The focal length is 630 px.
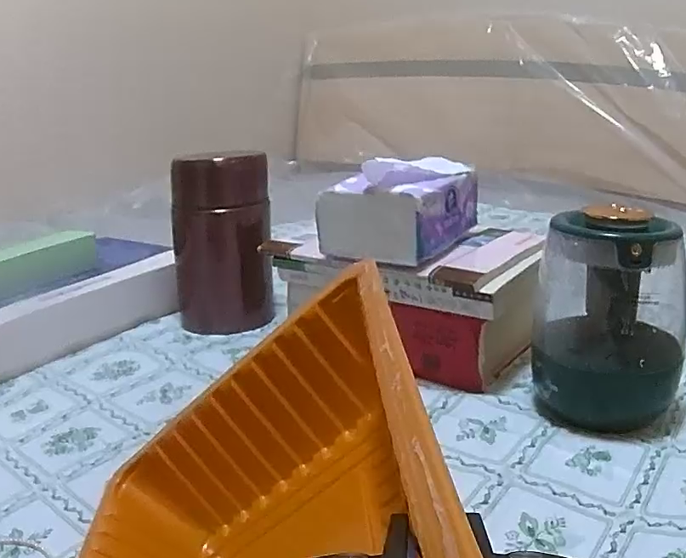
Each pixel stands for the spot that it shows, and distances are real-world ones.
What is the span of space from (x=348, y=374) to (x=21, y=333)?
0.444 metres

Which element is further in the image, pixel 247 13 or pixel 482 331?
pixel 247 13

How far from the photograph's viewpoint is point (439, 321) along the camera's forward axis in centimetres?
51.8

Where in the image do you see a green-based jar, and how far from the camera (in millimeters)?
[615,333], 420 millimeters

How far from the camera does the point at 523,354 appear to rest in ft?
1.866

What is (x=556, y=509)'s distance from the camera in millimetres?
355

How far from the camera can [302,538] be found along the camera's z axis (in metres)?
0.261

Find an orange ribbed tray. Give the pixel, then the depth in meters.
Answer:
(274,443), 0.330 meters

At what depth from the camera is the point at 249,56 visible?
6.237 feet

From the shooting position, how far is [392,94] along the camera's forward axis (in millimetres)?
1879

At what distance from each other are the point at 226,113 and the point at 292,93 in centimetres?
29.6

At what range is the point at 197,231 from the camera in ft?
2.170

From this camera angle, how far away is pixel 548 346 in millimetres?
456

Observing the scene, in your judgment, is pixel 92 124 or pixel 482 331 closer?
pixel 482 331

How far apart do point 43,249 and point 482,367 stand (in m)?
0.518

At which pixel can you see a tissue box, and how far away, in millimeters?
[398,213], 505 millimeters

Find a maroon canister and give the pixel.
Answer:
[221,239]

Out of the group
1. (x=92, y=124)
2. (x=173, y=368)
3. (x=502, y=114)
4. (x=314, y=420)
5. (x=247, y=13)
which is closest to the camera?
(x=314, y=420)

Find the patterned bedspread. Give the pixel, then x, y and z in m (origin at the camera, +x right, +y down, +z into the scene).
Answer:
(606, 469), at (0.179, 0.127, 0.392)

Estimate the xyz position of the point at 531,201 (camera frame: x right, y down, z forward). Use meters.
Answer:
(0.435, -0.189, 1.440)

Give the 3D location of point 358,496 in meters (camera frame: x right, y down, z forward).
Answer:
(0.005, 0.089, 0.252)

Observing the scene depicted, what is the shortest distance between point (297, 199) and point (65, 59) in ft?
2.305
